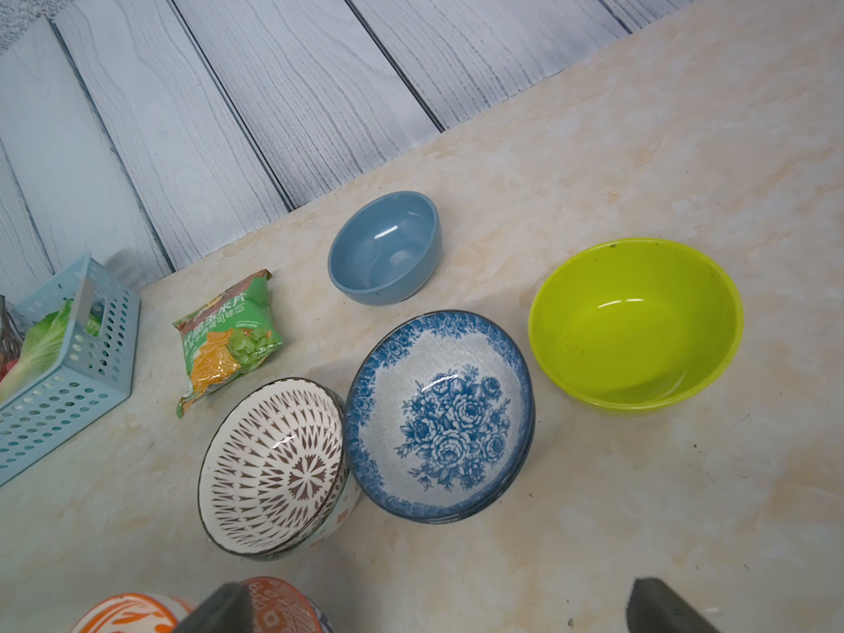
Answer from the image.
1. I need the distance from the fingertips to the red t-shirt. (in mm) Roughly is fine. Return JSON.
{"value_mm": null}
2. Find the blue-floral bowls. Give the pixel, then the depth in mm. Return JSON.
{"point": [442, 430], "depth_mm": 260}
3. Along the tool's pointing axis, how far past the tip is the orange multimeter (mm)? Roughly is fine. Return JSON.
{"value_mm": null}
